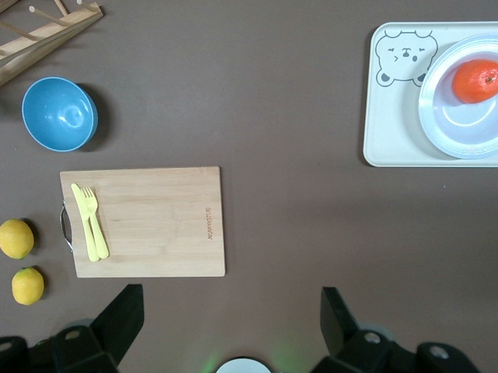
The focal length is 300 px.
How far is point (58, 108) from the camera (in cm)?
58.4
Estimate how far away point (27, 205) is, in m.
0.642
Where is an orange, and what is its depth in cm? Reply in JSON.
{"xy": [475, 85], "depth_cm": 52.5}
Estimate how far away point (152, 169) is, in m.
0.609
